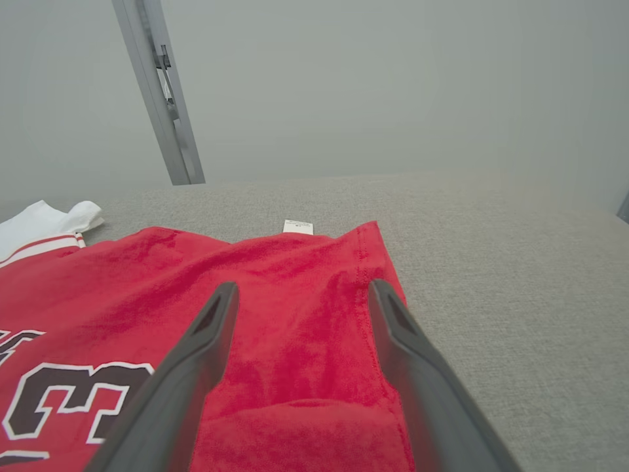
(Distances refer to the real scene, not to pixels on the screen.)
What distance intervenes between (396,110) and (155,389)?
638 millimetres

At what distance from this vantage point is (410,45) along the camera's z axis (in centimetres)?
56.6

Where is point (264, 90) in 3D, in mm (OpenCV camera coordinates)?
(-92, -263, 604)

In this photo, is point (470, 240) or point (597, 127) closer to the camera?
point (470, 240)

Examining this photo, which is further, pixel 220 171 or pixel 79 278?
pixel 220 171

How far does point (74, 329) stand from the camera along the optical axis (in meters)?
0.17

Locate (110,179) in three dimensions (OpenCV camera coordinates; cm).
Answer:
(-43.4, -11.9, 67.3)

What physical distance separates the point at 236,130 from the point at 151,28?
0.696 feet

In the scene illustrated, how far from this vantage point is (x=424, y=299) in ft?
0.69

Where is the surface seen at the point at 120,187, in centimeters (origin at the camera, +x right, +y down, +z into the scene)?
(-41.7, -10.4, 68.1)

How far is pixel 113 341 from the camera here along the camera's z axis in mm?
180

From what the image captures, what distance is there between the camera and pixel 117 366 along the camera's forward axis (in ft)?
0.55

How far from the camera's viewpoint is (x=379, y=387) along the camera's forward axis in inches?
6.08

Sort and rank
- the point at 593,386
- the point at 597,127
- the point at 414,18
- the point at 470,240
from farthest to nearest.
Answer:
the point at 597,127, the point at 414,18, the point at 470,240, the point at 593,386

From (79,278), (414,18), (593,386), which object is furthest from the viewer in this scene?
(414,18)

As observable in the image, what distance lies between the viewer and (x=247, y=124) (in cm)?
63.4

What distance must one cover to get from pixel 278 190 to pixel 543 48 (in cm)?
52.9

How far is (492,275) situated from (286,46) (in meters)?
0.52

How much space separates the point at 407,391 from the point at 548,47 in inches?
27.62

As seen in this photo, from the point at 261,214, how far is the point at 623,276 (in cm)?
29.3

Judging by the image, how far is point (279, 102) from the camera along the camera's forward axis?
0.61 m

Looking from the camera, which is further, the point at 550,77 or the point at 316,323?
the point at 550,77

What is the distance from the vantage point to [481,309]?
205 millimetres
